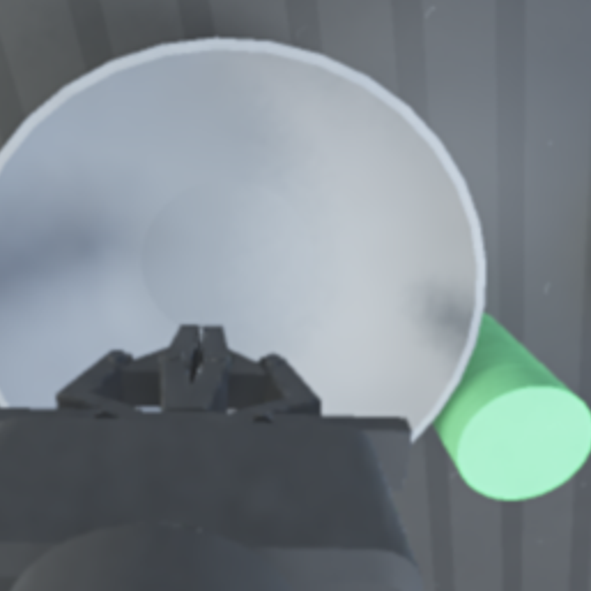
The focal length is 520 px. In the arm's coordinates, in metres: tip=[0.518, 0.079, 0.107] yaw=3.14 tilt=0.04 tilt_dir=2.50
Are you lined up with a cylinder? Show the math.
Cylinder: pixel (511, 419)
Going straight down, the gripper lands at: (207, 263)
Error right in the image: about 0.116 m
Error up in the image: about -0.037 m
Image right, in the arm's axes = (cos(yaw), sin(yaw)) = (cos(3.14), sin(3.14)) = (-1.000, 0.002)
Image up, in the arm's axes = (-sin(yaw), cos(yaw)) = (-0.002, -1.000)
Move = error right * image right + error up * image up = 0.116 * (-1.000, 0.002) + (-0.037) * (-0.002, -1.000) = (-0.116, 0.037) m
Goal = tip + move = (0.518, 0.079) + (-0.116, 0.037) = (0.402, 0.116) m
Distance to move = sqrt((-0.116)^2 + 0.037^2) = 0.122 m
Lined up (within 0.02 m)? 0.122 >= 0.02, so no
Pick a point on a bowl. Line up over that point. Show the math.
Bowl: pixel (228, 231)
Going straight down, the gripper lands at: (207, 263)
Error right in the image: about 0.009 m
Error up in the image: about 0.016 m
Image right, in the arm's axes = (cos(yaw), sin(yaw)) = (cos(3.14), sin(3.14)) = (-1.000, 0.002)
Image up, in the arm's axes = (-sin(yaw), cos(yaw)) = (-0.002, -1.000)
Move = error right * image right + error up * image up = 0.009 * (-1.000, 0.002) + 0.016 * (-0.002, -1.000) = (-0.009, -0.016) m
Goal = tip + move = (0.518, 0.079) + (-0.009, -0.016) = (0.509, 0.063) m
Distance to move = sqrt((-0.009)^2 + (-0.016)^2) = 0.018 m
Lined up before the move (within 0.02 m)? 0.018 < 0.02, so yes
